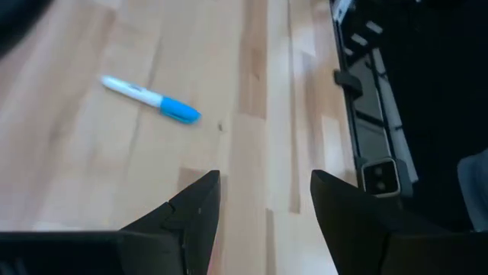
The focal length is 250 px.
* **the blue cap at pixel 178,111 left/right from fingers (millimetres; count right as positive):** -72
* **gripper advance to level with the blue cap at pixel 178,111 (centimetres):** 12.7
